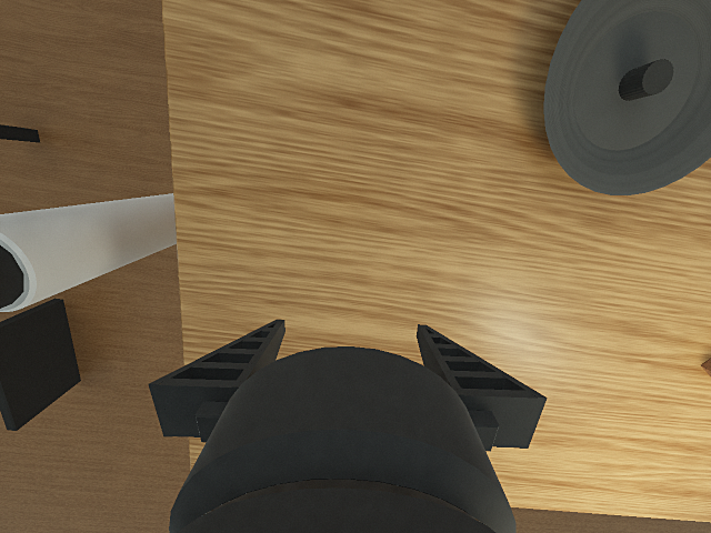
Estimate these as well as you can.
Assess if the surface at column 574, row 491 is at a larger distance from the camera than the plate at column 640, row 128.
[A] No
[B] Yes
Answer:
B
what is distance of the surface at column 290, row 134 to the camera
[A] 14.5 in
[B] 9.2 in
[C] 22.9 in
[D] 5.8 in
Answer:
B
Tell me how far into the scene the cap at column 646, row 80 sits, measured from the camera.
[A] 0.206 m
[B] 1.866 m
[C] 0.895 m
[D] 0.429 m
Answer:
A
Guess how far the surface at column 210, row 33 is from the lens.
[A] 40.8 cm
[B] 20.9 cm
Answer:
B
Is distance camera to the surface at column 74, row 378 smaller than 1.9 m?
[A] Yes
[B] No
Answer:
A
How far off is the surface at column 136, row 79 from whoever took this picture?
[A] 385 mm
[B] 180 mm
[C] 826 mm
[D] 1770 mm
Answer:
C
